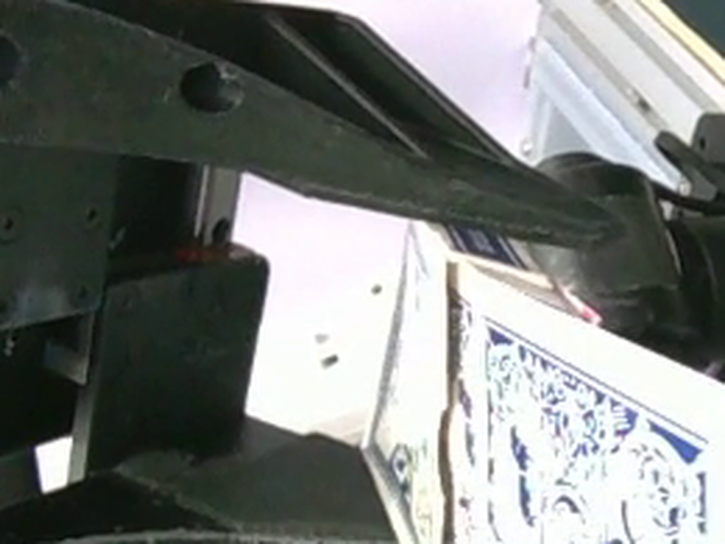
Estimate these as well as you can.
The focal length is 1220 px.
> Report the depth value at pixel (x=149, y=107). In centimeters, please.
21.5 cm
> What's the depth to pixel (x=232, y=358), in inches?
10.5 in
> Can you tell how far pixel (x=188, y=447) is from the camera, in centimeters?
26.6 cm
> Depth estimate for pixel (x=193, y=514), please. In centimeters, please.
24.9 cm
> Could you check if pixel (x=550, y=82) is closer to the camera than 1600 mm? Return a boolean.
true
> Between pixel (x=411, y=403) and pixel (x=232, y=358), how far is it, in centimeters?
4.6 cm
